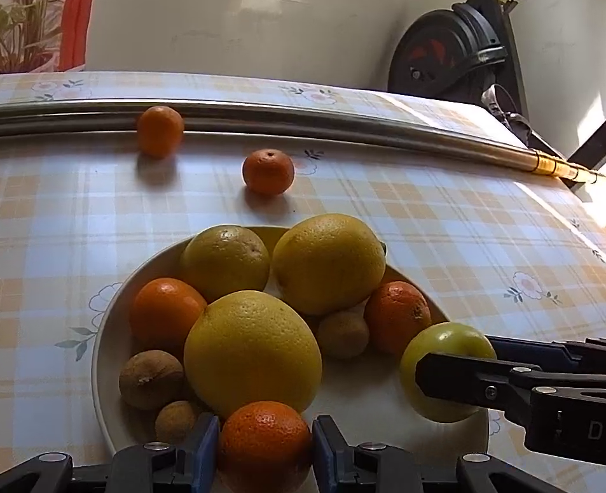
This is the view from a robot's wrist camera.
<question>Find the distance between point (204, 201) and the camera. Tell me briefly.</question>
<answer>Somewhere near 33.3 centimetres.</answer>
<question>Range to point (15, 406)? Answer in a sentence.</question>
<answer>The camera is 18.3 centimetres from point (15, 406).</answer>
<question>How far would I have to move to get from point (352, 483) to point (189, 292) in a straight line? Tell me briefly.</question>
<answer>Looks like 14.3 centimetres.</answer>
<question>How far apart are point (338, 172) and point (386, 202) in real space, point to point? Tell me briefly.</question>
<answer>Around 5.0 centimetres.</answer>
